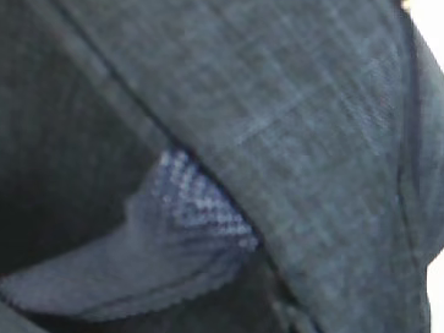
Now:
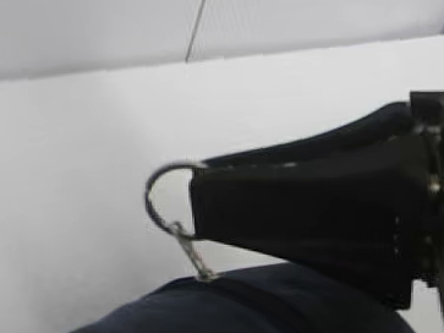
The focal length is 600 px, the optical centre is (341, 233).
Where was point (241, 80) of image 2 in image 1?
out of view
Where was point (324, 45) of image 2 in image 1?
out of view
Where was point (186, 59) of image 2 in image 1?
out of view
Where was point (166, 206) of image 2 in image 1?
out of view
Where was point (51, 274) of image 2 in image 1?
out of view
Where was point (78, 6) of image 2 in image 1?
out of view
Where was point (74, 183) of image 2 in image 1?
out of view
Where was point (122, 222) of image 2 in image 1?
out of view
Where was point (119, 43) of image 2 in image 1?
out of view
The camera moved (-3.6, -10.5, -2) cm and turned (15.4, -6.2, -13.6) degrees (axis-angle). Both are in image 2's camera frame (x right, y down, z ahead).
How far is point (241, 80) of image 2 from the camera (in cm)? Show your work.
Match in image 1: out of view, so can't triangulate
Depth by eye ≈ 57.1 cm
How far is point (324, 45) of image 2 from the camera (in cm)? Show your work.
Match in image 1: out of view, so can't triangulate
Depth by eye ≈ 69.2 cm
